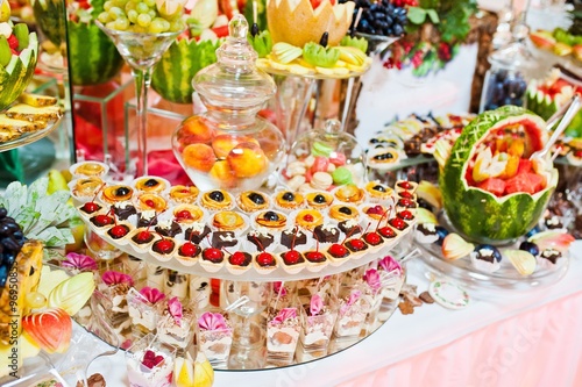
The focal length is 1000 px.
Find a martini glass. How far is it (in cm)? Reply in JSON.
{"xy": [141, 72], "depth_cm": 182.7}
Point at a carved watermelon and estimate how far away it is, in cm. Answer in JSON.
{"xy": [497, 177], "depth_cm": 180.1}
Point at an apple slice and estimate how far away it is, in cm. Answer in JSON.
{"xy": [49, 329], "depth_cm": 136.7}
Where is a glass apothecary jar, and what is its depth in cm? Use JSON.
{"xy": [231, 122], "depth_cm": 169.1}
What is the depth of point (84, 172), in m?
1.652
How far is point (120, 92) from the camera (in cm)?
211.7
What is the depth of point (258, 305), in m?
1.588
